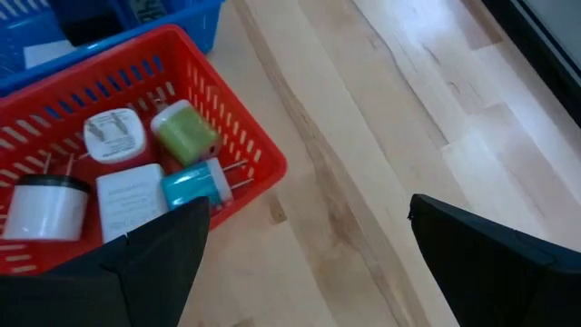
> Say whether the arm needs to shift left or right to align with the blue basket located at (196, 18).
My answer: left.
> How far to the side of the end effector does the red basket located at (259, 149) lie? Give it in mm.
My estimate is 28 mm to the left.
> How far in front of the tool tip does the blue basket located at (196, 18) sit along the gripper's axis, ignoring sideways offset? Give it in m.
The blue basket located at (196, 18) is 0.109 m ahead.
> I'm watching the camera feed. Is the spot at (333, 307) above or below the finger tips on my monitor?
In the image, the spot at (333, 307) is below the finger tips.
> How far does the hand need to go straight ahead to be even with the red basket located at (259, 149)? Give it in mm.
Estimated 59 mm.
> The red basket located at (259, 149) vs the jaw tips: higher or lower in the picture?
The red basket located at (259, 149) is higher in the picture.
